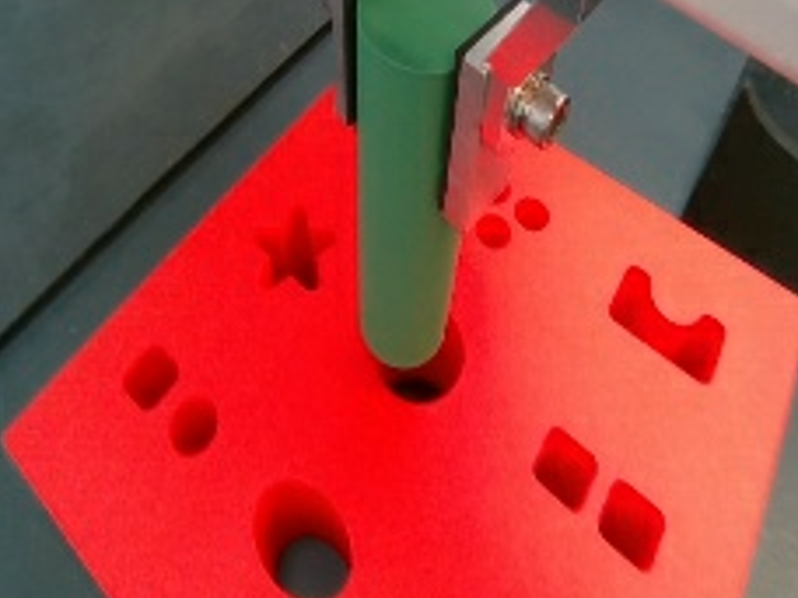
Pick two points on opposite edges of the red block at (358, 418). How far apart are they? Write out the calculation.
Real span ≈ 25.7 cm
Edges: (74, 357), (766, 506)
Span in pixels = √((766 − 74)² + (506 − 357)²) = 708 px
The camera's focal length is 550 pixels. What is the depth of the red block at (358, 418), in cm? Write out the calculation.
Distance from the camera = focal length × real span / span in pixels = 550 × 25.7 / 708 = 20.0 cm
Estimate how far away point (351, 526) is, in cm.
18.4
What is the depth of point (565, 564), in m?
0.178
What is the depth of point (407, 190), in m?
0.139
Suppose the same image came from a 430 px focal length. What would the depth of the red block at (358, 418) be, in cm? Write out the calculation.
Distance from the camera = focal length × real span / span in pixels = 430 × 25.7 / 708 = 15.6 cm
